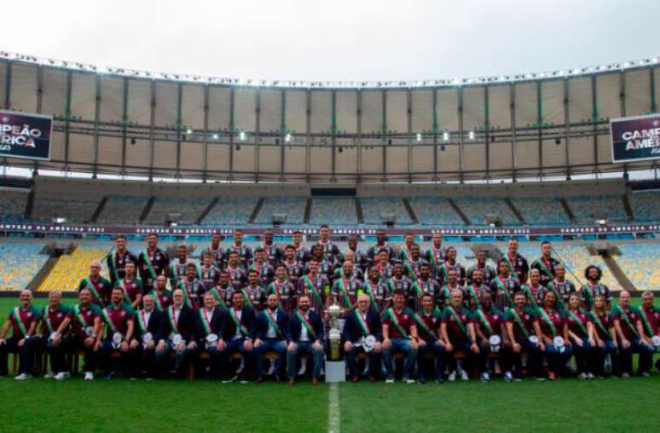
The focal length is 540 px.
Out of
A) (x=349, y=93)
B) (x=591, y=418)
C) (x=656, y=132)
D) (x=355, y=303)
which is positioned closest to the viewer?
(x=591, y=418)

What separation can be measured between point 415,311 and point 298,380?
234cm

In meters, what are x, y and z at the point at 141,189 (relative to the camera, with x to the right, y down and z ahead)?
(-14.02, -1.99, 40.34)

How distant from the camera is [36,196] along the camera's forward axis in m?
38.2

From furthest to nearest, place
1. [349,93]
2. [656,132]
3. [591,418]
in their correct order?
[349,93], [656,132], [591,418]

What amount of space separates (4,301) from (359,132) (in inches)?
959

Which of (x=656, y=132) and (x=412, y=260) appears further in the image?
(x=656, y=132)

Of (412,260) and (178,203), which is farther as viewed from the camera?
(178,203)

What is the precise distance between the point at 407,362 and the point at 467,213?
31.9 meters

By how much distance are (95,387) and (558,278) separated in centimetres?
789

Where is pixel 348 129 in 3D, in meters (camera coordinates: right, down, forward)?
(1.34, -6.39, 39.72)

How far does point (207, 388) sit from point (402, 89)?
34.0m

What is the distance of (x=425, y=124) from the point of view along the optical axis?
39.4 meters

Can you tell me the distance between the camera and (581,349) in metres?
8.71

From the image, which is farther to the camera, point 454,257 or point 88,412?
point 454,257

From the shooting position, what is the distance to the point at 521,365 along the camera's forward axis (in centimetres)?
881

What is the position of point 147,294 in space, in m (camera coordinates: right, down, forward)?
(-3.15, 1.35, 9.40)

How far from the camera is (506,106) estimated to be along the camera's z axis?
38594 mm

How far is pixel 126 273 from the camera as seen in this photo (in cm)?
953

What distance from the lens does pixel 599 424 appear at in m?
5.84

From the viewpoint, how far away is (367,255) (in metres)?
11.7

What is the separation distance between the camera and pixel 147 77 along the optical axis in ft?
123

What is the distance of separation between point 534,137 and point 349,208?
556 inches
